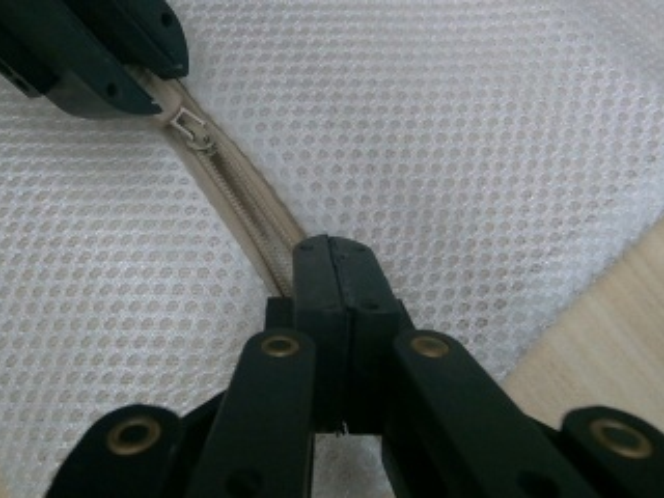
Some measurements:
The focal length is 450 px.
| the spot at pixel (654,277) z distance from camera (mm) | 122 |
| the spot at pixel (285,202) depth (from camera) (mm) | 115 |
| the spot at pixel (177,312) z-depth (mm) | 106 |
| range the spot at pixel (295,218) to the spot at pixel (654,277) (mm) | 93 |
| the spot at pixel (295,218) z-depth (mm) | 115 |
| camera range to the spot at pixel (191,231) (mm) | 112 |
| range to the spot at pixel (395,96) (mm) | 125 |
